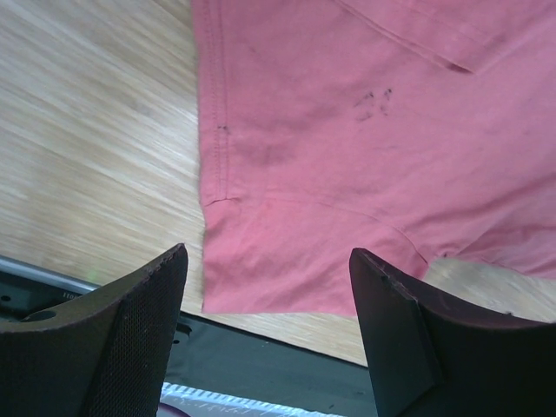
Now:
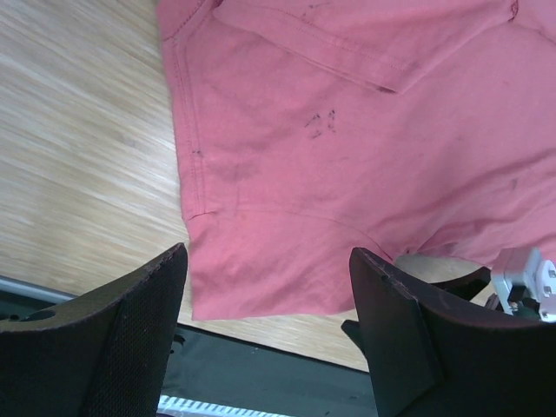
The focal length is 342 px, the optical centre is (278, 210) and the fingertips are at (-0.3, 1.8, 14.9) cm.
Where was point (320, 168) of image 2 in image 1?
[363, 157]
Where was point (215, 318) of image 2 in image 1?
[226, 312]
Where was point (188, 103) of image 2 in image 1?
[217, 67]
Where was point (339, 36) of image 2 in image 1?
out of view
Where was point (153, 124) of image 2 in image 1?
[173, 90]
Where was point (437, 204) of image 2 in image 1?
[487, 206]
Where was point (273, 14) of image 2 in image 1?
out of view
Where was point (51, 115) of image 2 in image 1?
[49, 69]
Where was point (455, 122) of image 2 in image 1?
[527, 114]
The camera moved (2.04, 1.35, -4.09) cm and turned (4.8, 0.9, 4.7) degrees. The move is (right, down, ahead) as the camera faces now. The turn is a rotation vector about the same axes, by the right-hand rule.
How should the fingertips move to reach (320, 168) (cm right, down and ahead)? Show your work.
In image 1: (363, 157)
Lens distortion: small
Without the rotation = (363, 157) rotated by (-4.8, -0.9, -4.7) degrees = (353, 180)
Parallax in x = 353 - 320 = 33 px
Pixels from centre = 353 - 278 = 75 px
Depth = (focal length * move right - pixels from centre * move ahead) / parallax = (342 * 2.04 - 75 * (-4.09)) / 33 = (697.68 - (-306.75)) / 33 = 1004.43 / 33 = 30.4 cm
Right of the camera = (x - centre x) * depth / focal length = (320 - 278) * 30.4 / 342 = 3.7 cm
Down from the camera = (y - centre y) * depth / focal length = (168 - 210) * 30.4 / 342 = -3.7 cm
Offset = (right, down, depth) - fingertips = (3.7, -3.7, 30.4) - (-0.3, 1.8, 14.9) = (4.0, -5.5, 15.5) cm
Would the fingertips close on that exact spot? no
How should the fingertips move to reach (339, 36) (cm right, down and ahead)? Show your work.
In image 1: out of view, so can't triangulate
Depth ≈ 24.5 cm
Right of the camera = (x - centre x) * depth / focal length = (339 - 278) * 24.5 / 342 = 4.4 cm
Down from the camera = (y - centre y) * depth / focal length = (36 - 210) * 24.5 / 342 = -12.5 cm
Offset = (right, down, depth) - fingertips = (4.4, -12.5, 24.5) - (-0.3, 1.8, 14.9) = (4.7, -14.3, 9.6) cm
Would the fingertips close on that exact spot? no
